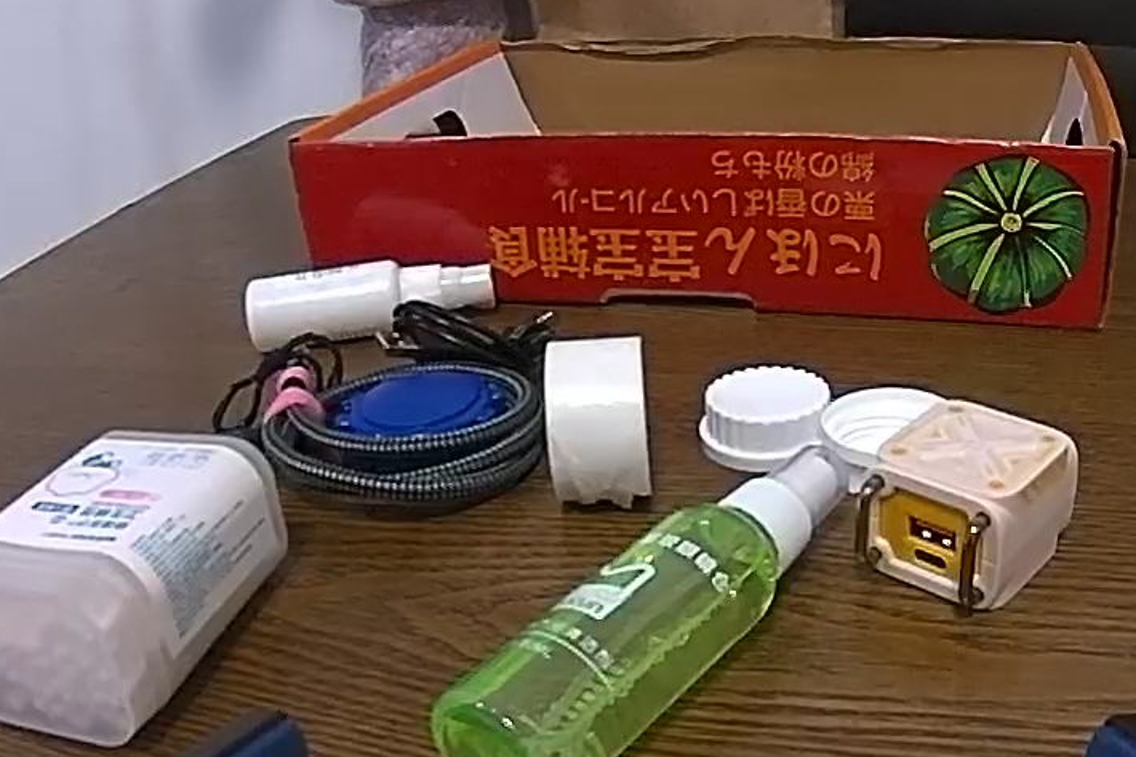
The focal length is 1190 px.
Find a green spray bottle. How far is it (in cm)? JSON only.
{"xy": [524, 735], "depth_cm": 21.6}
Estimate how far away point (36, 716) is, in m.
0.248
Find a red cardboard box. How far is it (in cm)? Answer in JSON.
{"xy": [898, 178], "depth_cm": 41.5}
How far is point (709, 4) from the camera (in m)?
0.711
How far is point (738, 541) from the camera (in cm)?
26.6
